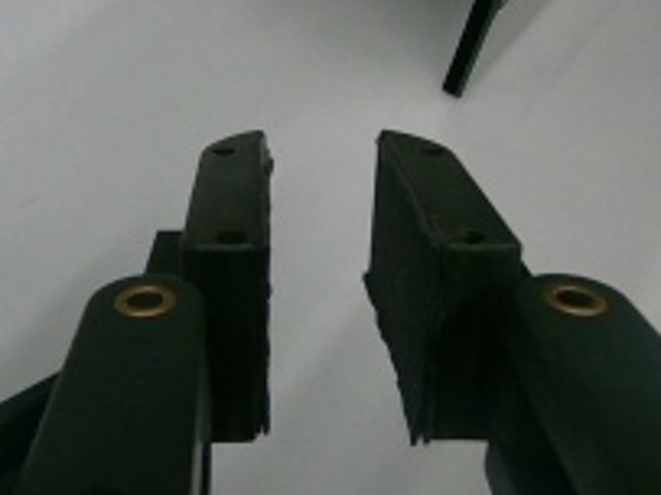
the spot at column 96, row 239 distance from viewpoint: 14.5 centimetres
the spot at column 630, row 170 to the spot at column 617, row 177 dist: 0.5 centimetres
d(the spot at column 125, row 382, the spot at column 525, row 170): 13.4 centimetres
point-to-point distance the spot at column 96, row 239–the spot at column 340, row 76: 7.3 centimetres
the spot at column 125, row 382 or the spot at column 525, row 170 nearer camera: The spot at column 125, row 382
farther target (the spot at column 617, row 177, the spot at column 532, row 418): The spot at column 617, row 177
